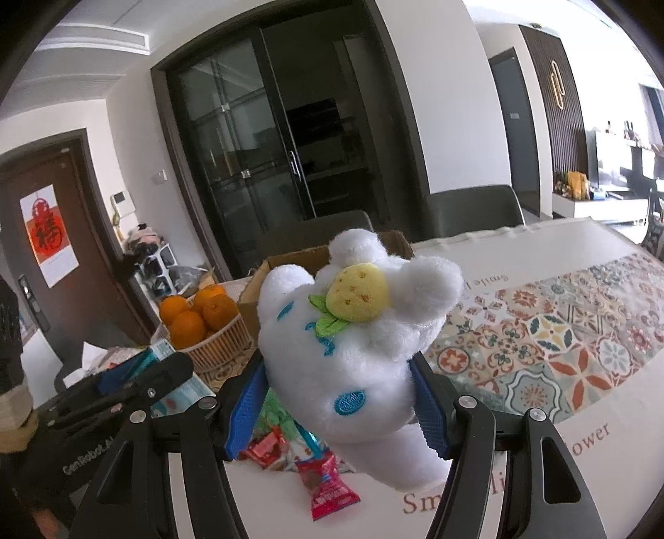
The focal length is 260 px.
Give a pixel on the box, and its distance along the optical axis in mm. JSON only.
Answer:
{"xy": [315, 258], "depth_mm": 422}

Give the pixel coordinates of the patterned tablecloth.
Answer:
(560, 352)

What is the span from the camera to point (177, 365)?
4.95 inches

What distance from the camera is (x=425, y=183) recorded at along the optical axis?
1349 mm

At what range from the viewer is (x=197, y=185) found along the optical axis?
153.1 centimetres

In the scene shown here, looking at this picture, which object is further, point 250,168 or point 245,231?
point 245,231

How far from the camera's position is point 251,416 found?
8.6 centimetres

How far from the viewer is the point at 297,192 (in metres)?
1.534

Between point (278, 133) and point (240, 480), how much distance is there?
163.6 cm

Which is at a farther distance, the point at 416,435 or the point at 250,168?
the point at 250,168

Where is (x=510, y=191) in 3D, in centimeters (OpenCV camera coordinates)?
(60.0, -32.3, 68.6)

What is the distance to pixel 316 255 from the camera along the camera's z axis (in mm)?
420

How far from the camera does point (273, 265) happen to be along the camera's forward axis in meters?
0.433

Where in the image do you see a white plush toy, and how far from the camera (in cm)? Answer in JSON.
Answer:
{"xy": [352, 344], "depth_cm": 9.1}

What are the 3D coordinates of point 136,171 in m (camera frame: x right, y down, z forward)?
(-1.522, -0.871, 1.366)

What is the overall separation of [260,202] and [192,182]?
21.21 inches

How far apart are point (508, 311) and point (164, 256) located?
201.7 centimetres

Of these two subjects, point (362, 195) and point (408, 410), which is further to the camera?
point (362, 195)

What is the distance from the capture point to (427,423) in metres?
0.079

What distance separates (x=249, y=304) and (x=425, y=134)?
1.397 meters
